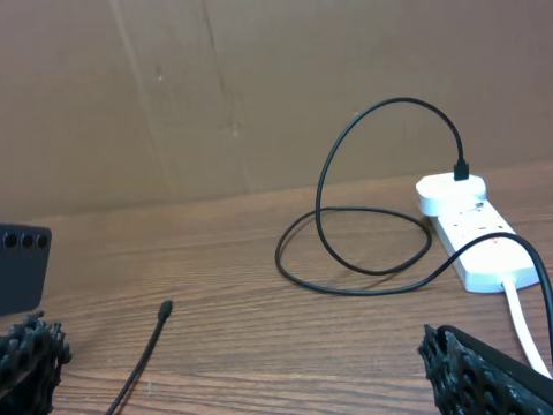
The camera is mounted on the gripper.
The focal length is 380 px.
Camera-to-cardboard wall at pixel (230, 92) range, in inches? Just the number.
23.1
Depth to the point at (260, 108), please. In inches, please. Just the number.
23.3
The point at (442, 68) and the point at (35, 370): which one is nearer to the camera?
point at (35, 370)
